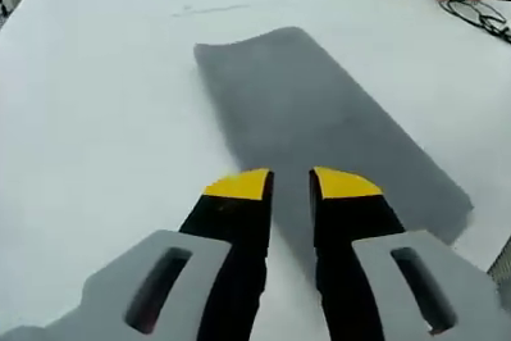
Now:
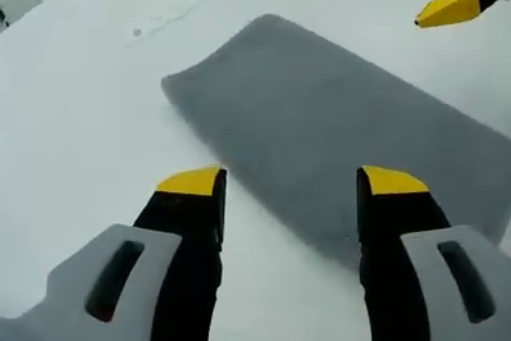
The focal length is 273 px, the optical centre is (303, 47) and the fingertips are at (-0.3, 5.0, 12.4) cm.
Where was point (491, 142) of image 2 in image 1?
[437, 182]
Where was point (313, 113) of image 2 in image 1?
[300, 110]
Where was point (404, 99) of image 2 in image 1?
[376, 123]
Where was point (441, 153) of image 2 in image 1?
[391, 173]
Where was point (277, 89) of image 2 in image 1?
[281, 83]
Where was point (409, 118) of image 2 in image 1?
[375, 139]
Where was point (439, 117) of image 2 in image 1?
[400, 146]
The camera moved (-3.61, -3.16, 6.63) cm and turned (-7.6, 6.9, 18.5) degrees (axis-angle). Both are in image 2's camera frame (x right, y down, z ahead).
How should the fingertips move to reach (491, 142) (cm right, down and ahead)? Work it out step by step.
In image 1: (437, 182)
Lens distortion: too large to triangulate
Depth by eye ≈ 21.5 cm
Right of the camera ≈ 19.1 cm
Down from the camera ≈ 9.7 cm
Offset = (right, down, depth) − fingertips = (19.1, 9.7, 21.5) − (-0.3, 5.0, 12.4) = (19.4, 4.7, 9.1) cm
If I closed now, would that point be between the fingertips? no
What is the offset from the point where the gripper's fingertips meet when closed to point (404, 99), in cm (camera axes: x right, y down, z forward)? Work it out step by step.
In image 1: (376, 123)
Lens distortion: small
Without the rotation = (376, 123) rotated by (7.6, -6.9, -18.5) degrees = (355, 64)
Shift in x = 355 − 404 = -49 px
Pixels from centre = 355 − 303 = 52 px
Depth = (focal length × move right − pixels from centre × move ahead) / shift = (273 × (-3.61) − 52 × 6.63) / (-49) = (-985.53 − 344.76) / (-49) = -1330.29 / (-49) = 27.1 cm
Right of the camera ≈ 10.7 cm
Down from the camera ≈ 5.5 cm
Offset = (right, down, depth) − fingertips = (10.7, 5.5, 27.1) − (-0.3, 5.0, 12.4) = (11.0, 0.5, 14.7) cm
If I closed now, would that point be between the fingertips? no
